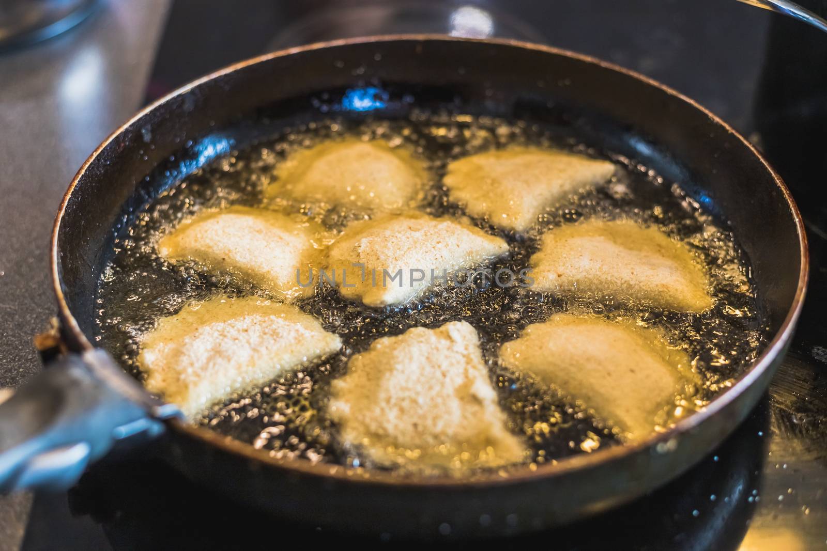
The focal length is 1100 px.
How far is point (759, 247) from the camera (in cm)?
48.6
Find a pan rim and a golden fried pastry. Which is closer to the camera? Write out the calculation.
Pan rim: at (478, 479), depth ≈ 35.5 cm
Golden fried pastry: at (227, 348), depth ≈ 43.6 cm
Comparison: 35.5 < 43.6
Closer to the camera: pan rim
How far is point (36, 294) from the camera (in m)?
0.51
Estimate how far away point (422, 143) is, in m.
0.56
